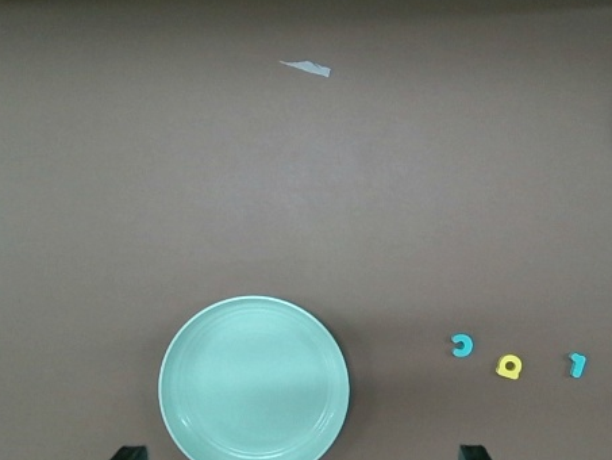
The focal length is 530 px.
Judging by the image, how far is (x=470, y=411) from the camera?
21.78 inches

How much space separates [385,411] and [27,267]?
1.367ft

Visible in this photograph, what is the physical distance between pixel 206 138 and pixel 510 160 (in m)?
0.328

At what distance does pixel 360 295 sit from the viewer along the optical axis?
1.843 ft

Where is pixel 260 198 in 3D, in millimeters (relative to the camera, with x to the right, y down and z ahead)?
(-48, -33, 568)

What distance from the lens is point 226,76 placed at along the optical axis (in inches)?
22.51

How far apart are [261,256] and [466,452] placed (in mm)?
443

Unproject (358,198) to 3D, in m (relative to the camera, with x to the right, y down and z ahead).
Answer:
(0.057, -0.034, 0.564)

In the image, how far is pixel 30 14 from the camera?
0.581 metres

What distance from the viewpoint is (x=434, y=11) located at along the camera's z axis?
0.564 m

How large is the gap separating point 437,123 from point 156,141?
301mm

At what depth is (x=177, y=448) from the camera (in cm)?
56.5

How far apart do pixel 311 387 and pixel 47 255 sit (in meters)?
0.316

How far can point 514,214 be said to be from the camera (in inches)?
21.93

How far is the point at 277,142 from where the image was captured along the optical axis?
568 mm

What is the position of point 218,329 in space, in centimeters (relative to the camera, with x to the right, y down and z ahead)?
(-9.3, 10.7, 56.1)

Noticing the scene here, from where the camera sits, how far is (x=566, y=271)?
553mm

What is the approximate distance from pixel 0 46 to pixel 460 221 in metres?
0.523
